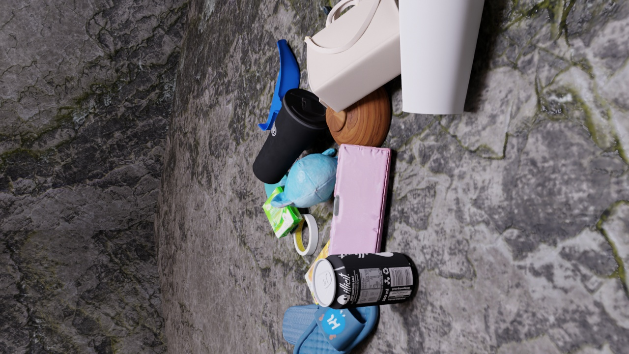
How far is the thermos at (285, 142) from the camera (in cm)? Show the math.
Opposite edges: (313, 93), (271, 184)
Real span parallel to the image plane ≈ 21.0 cm
Span in pixels = sqrt((313 - 271)^2 + (184 - 93)^2) = 100 px
Focal length ≈ 450 px
Depth = focal length * real span / span in pixels = 450 * 21.0 / 100 = 94.5 cm
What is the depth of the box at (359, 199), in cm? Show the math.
Opposite edges: (365, 146), (355, 253)
Real span parallel to the image plane ≈ 18.6 cm
Span in pixels = sqrt((365 - 355)^2 + (253 - 146)^2) = 107 px
Depth = focal length * real span / span in pixels = 450 * 18.6 / 107 = 78.2 cm
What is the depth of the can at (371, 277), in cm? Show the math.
Opposite edges: (312, 282), (418, 275)
Real span parallel to the image plane ≈ 16.4 cm
Span in pixels = sqrt((418 - 312)^2 + (282 - 275)^2) = 106 px
Depth = focal length * real span / span in pixels = 450 * 16.4 / 106 = 69.6 cm
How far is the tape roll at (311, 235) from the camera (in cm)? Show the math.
Opposite edges: (306, 213), (305, 256)
Real span parallel to the image plane ≈ 9.7 cm
Span in pixels = sqrt((306 - 305)^2 + (256 - 213)^2) = 43 px
Depth = focal length * real span / span in pixels = 450 * 9.7 / 43 = 101.5 cm
